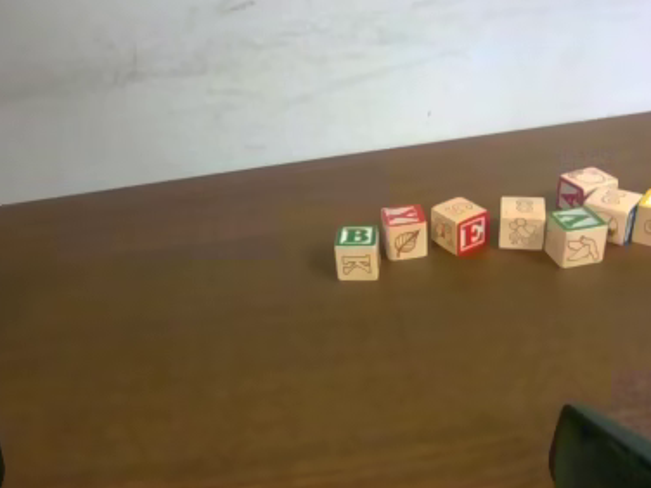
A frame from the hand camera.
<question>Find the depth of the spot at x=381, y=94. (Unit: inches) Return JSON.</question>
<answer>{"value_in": 23.3}</answer>
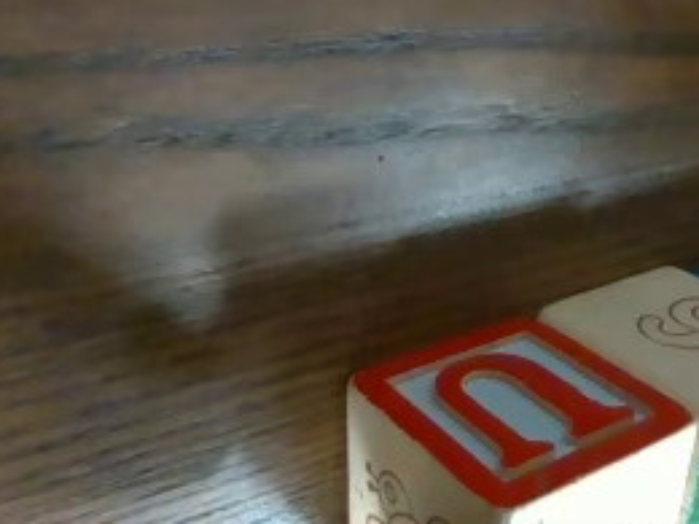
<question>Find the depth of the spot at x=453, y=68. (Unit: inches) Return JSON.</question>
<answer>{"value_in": 3.9}</answer>
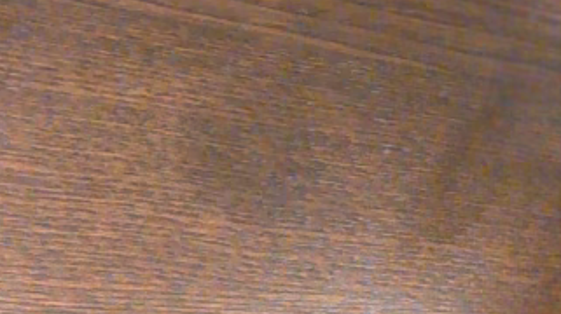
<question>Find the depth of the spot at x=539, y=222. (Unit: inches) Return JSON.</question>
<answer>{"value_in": 7.2}</answer>
